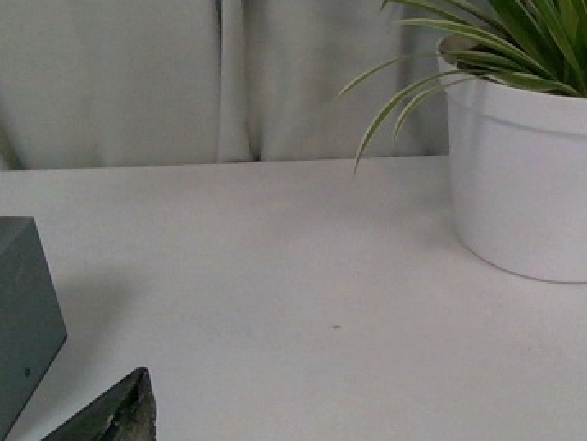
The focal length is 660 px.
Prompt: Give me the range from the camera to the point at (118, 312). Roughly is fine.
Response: About 17 inches.

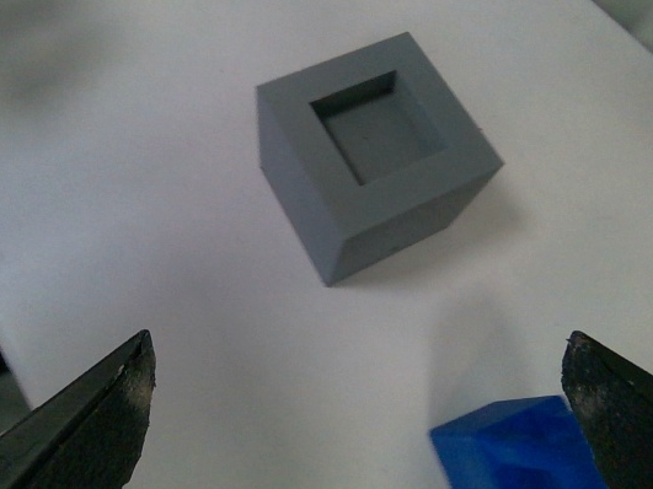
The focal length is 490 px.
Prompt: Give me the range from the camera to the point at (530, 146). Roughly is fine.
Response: About 14 inches.

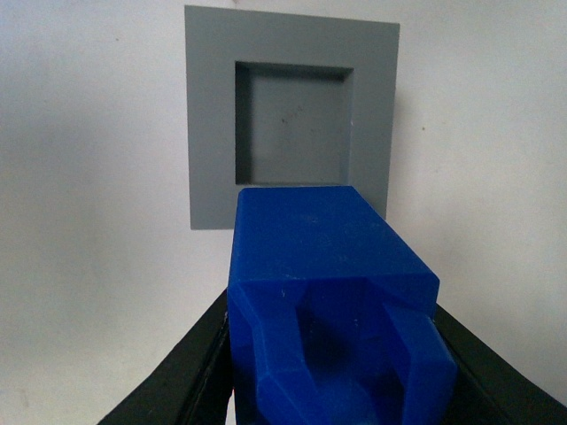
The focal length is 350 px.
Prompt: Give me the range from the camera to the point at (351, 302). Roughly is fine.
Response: About 3 inches.

